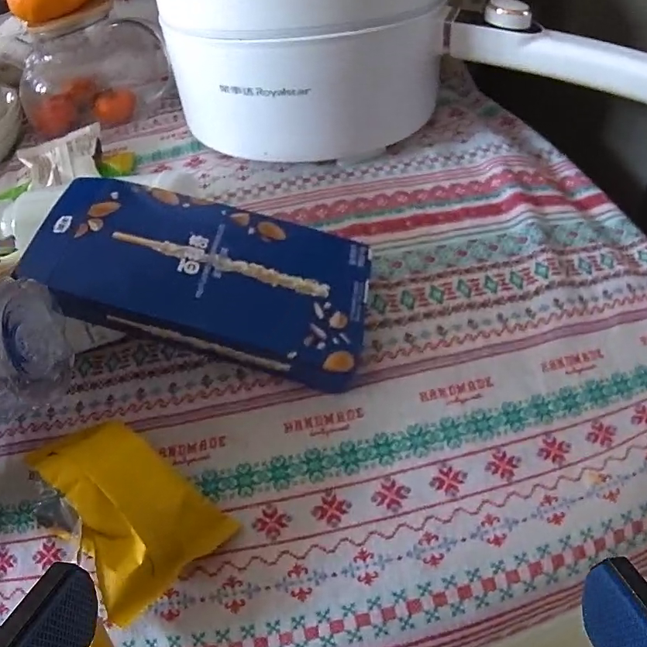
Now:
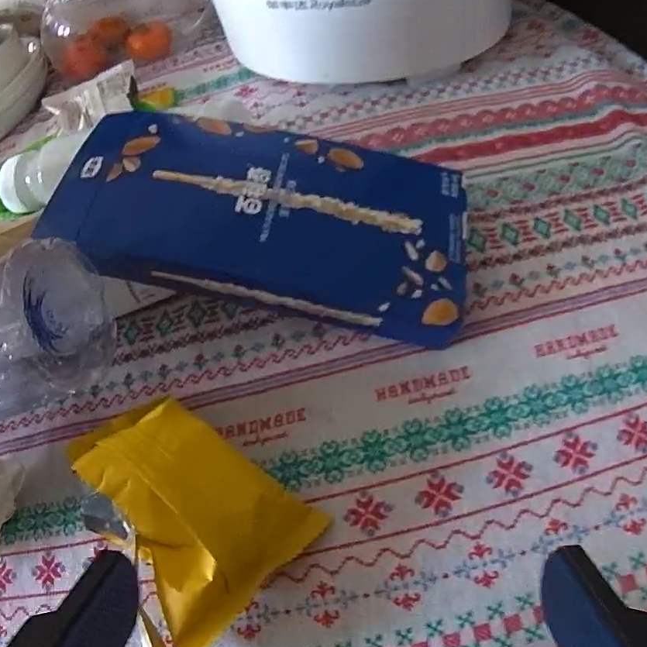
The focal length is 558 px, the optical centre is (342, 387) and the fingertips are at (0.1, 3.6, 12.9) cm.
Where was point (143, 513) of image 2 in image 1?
[89, 507]
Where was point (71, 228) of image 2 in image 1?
[43, 273]
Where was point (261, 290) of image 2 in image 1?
[194, 337]
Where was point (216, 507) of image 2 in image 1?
[150, 507]
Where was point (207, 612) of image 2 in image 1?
[136, 591]
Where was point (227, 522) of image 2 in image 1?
[157, 519]
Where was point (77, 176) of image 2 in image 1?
[49, 230]
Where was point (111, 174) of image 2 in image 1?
[79, 232]
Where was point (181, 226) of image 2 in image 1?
[132, 280]
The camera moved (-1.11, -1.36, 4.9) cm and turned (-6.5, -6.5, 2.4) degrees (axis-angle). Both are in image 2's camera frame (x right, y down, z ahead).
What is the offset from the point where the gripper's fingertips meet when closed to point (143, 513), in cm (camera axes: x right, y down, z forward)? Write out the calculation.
Same point in image 1: (89, 507)
Lens distortion: too large to triangulate
Depth ≈ 17.8 cm
Right of the camera ≈ -6.8 cm
Down from the camera ≈ 4.3 cm
From the fingertips = (right, down, depth) − fingertips = (-6.8, 4.3, 17.8) − (0.1, 3.6, 12.9) = (-6.9, 0.7, 4.9) cm
Would closing now pinch that exact spot? no
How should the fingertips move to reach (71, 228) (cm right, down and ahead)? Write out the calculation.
Same point in image 1: (43, 273)
Lens distortion: too large to triangulate
Depth ≈ 19.6 cm
Right of the camera ≈ -10.7 cm
Down from the camera ≈ -6.3 cm
From the fingertips = (right, down, depth) − fingertips = (-10.7, -6.3, 19.6) − (0.1, 3.6, 12.9) = (-10.8, -9.9, 6.7) cm
Would closing now pinch that exact spot? no
